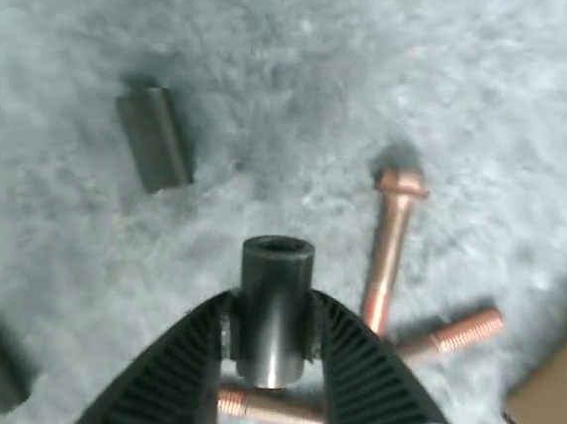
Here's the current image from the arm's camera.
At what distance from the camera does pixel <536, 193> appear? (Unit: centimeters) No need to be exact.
The distance from the camera to pixel <536, 193> is 17 cm.
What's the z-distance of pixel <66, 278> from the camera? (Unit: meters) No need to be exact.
From the viewpoint of this photo, pixel <66, 278> is 0.17 m away.
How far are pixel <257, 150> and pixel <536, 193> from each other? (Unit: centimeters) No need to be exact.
Straight-line distance, pixel <257, 150> to pixel <536, 193>: 11 cm.
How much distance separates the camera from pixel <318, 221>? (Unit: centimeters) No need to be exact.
From the lens, pixel <318, 221> is about 17 cm away.
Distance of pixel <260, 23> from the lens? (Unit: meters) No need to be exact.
In camera coordinates, pixel <260, 23> has a depth of 0.15 m.
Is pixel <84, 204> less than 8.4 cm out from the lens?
No
